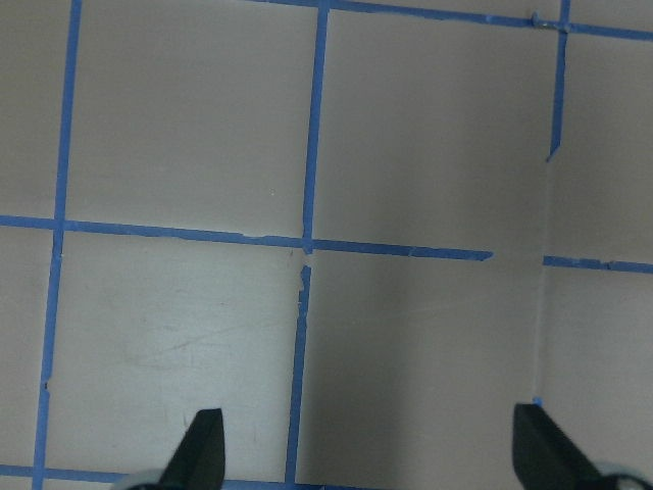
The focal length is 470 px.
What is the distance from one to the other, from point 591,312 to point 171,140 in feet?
1.484

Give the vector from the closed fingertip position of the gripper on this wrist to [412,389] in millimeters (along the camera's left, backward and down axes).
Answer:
(-70, -309, 84)

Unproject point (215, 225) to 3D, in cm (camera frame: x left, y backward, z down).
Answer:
(11.1, -46.4, -2.1)

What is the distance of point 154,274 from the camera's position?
461mm

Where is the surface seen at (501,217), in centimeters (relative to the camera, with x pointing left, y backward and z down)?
(-17.3, -47.5, -2.9)

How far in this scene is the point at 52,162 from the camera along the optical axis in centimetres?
45.8

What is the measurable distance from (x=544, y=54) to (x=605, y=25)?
0.072 m

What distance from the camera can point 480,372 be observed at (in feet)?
1.550

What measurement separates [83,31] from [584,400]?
0.618 m

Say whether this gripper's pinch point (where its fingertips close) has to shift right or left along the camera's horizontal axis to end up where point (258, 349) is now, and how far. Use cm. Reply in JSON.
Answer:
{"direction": "left", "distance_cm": 8.2}

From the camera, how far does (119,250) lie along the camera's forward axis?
46.0 cm

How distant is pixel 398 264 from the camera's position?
47.0 centimetres

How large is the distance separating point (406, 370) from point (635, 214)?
11.09 inches

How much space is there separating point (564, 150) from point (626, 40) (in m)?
0.133

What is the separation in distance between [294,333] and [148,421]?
0.539 ft

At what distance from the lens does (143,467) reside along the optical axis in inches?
18.02

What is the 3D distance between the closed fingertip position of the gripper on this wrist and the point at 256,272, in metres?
0.318

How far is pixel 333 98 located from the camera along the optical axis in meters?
0.470

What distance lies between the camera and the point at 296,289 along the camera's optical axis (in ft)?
1.529

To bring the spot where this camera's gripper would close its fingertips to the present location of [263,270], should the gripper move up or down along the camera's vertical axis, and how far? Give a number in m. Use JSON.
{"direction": "up", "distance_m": 0.035}

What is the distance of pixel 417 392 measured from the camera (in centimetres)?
47.0

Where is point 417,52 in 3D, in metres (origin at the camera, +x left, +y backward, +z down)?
(-0.089, -0.474, -0.195)
